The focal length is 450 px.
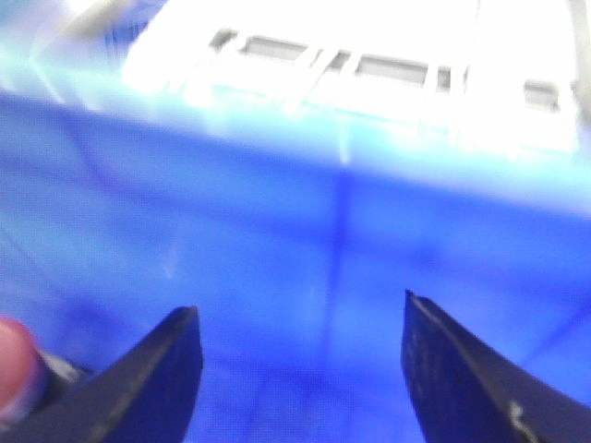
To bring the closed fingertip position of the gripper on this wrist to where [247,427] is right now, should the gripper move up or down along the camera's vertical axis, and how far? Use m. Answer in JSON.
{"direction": "down", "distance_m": 0.069}

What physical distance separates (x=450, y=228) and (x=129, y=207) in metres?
0.095

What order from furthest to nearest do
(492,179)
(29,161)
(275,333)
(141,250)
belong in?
1. (275,333)
2. (141,250)
3. (29,161)
4. (492,179)

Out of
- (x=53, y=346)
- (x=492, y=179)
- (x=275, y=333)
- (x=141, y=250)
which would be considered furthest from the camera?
(x=53, y=346)

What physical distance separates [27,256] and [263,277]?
0.382 feet

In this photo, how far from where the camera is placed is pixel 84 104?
113 mm

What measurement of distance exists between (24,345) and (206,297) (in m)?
0.064

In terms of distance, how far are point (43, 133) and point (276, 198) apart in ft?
0.218

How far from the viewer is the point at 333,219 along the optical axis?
0.387 ft

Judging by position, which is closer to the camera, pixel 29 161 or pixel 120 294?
pixel 29 161

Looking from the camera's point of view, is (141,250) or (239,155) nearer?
(239,155)

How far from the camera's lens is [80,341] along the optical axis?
23.7cm

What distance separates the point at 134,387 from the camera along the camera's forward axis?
0.077m

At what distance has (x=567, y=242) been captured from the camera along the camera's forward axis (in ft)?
0.331

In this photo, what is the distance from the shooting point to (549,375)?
0.484 ft

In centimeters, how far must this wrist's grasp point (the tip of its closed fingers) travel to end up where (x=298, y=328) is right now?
6.3

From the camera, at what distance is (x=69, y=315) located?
0.244 meters

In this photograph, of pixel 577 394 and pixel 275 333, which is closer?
pixel 577 394

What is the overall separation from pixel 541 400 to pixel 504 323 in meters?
0.066

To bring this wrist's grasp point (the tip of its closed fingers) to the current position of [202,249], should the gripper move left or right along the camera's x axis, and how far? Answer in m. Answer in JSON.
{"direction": "left", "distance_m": 0.033}

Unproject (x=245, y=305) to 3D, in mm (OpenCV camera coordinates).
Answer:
(-18, 36, 176)

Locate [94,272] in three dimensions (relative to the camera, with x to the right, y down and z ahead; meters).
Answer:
(-0.084, 0.026, 0.194)

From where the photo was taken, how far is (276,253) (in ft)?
0.457

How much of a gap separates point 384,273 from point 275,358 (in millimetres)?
102

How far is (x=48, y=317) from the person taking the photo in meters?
0.245

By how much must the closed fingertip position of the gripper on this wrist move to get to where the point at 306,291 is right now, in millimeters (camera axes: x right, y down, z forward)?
(1, -5, 36)

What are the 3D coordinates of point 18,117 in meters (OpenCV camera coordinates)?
(-0.073, -0.025, 0.123)
